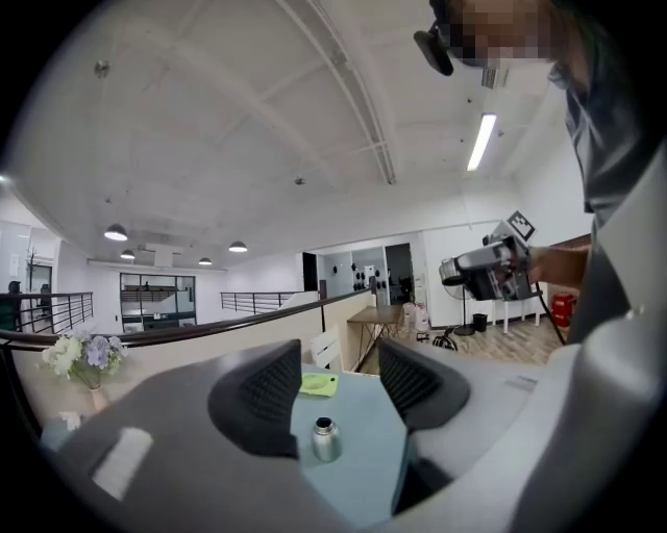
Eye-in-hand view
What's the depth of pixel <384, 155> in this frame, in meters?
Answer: about 2.47 m
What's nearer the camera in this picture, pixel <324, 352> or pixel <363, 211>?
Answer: pixel <324, 352>
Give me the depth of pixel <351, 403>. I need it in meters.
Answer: about 0.45 m
